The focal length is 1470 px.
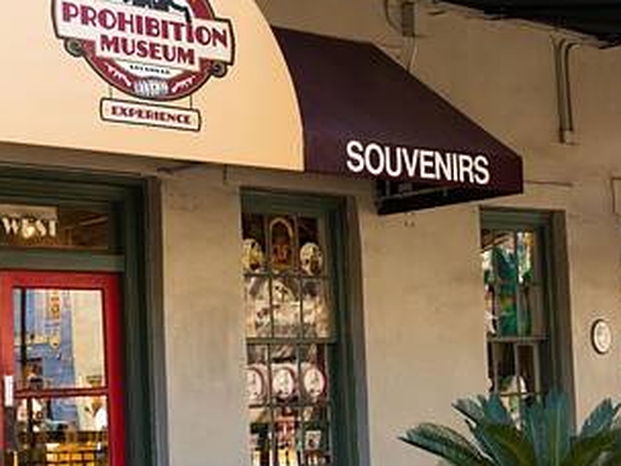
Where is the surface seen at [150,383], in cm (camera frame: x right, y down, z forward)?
(-95, 90, 869)

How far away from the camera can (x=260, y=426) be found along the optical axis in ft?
31.0

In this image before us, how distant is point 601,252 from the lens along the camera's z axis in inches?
472

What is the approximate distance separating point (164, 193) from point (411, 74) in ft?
7.71

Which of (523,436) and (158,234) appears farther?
(158,234)

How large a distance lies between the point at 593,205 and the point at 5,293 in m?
5.48

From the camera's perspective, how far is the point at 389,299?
1007 cm

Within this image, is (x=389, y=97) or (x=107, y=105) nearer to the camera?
(x=107, y=105)

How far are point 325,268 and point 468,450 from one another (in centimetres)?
398

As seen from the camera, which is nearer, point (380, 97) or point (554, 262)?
point (380, 97)

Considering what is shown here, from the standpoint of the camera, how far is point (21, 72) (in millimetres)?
6644

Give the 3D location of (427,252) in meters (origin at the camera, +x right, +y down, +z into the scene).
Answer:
(0.82, 0.14, 10.43)

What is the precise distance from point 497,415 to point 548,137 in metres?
5.69

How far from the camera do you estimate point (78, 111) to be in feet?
22.3

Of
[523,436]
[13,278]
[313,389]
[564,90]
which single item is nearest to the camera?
[523,436]

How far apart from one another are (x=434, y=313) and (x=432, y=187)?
1191 mm

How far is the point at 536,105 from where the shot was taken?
11.5 meters

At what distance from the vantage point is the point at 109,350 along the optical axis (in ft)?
28.5

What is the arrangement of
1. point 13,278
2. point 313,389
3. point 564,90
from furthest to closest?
point 564,90
point 313,389
point 13,278

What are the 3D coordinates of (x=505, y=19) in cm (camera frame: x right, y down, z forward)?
(145, -160, 1125)

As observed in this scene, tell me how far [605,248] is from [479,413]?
5953 millimetres

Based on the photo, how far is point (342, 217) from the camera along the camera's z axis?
1006 centimetres

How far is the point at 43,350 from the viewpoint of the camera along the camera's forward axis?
8399 millimetres
